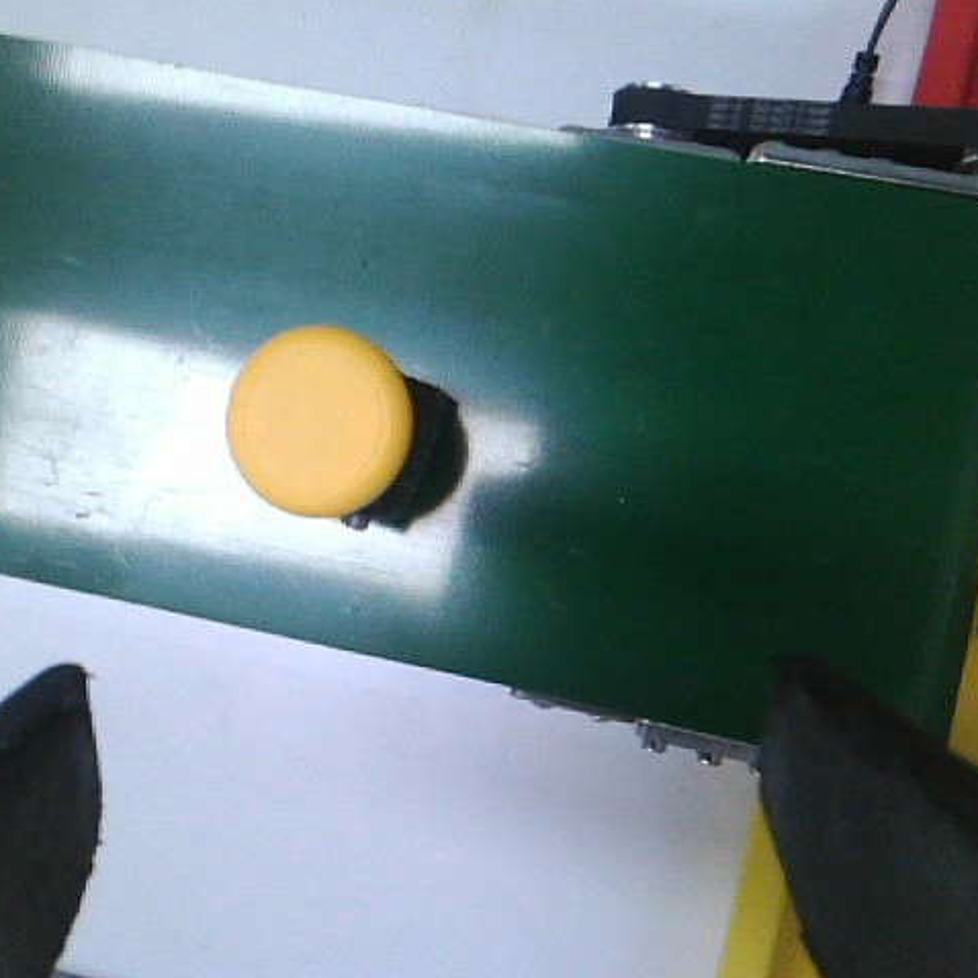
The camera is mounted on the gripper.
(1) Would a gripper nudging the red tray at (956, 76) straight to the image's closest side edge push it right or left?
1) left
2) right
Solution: 2)
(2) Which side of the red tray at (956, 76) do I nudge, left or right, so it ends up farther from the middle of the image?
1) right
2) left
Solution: 2)
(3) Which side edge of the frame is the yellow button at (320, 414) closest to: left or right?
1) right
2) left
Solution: 2)
